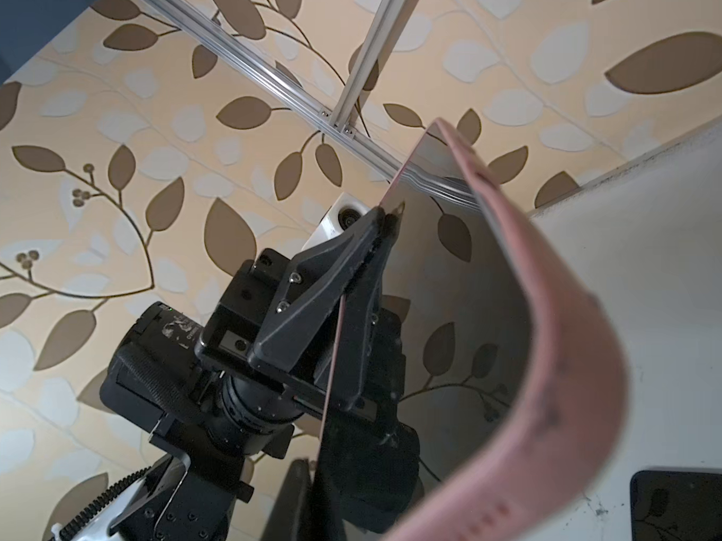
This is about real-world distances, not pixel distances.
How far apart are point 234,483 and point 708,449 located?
36.5cm

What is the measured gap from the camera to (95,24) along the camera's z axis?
0.677 m

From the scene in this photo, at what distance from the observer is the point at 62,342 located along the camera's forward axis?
0.546 meters

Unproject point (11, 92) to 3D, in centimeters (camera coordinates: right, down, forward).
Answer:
(-62.5, -29.8, 59.6)

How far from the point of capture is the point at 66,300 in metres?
0.561

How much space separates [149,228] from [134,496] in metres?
0.514

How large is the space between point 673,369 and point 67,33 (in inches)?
41.17

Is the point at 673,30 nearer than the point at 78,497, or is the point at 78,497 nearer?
the point at 673,30

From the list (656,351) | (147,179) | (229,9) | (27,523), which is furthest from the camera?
(229,9)

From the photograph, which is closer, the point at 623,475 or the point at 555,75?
the point at 623,475

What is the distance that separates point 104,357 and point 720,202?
0.850 metres

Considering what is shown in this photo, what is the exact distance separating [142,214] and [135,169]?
8.5cm

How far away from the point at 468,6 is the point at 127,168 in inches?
24.53

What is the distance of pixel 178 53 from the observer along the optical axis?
2.393 feet

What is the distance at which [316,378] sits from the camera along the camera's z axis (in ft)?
0.569

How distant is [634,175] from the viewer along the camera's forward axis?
540 mm

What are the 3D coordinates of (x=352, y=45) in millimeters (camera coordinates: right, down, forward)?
(-18, -373, 640)

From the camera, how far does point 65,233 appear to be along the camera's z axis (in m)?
0.581

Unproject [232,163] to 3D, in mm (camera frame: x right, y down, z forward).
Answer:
(-266, -206, 719)

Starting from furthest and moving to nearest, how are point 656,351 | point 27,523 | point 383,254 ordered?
point 27,523
point 656,351
point 383,254

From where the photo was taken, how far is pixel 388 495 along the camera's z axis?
0.071m

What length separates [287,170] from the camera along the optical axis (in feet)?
2.493
